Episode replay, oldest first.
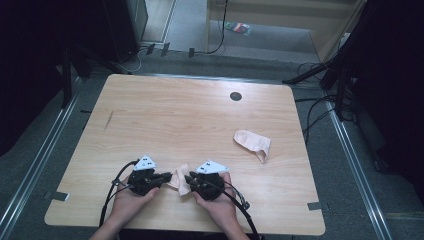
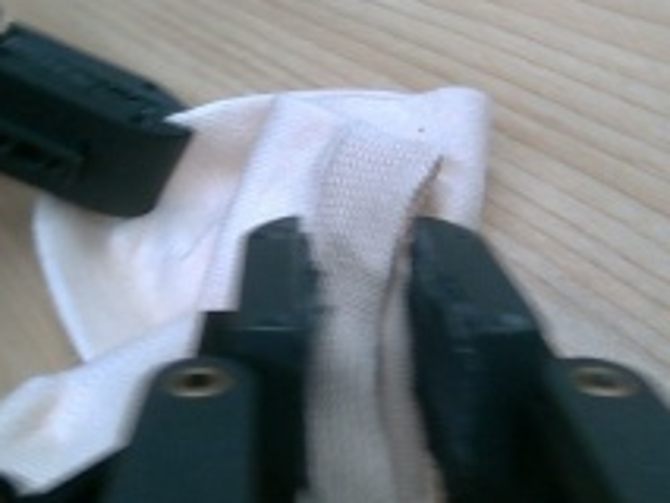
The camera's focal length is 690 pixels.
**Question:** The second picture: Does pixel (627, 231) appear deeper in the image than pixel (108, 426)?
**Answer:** Yes

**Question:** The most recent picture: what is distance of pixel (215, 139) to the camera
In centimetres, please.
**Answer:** 12.4 cm

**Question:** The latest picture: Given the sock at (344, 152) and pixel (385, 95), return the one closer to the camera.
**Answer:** The sock at (344, 152)

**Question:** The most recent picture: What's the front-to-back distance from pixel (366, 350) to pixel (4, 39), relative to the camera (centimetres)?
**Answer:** 3.2 cm

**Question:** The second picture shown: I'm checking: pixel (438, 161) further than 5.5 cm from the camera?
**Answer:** Yes

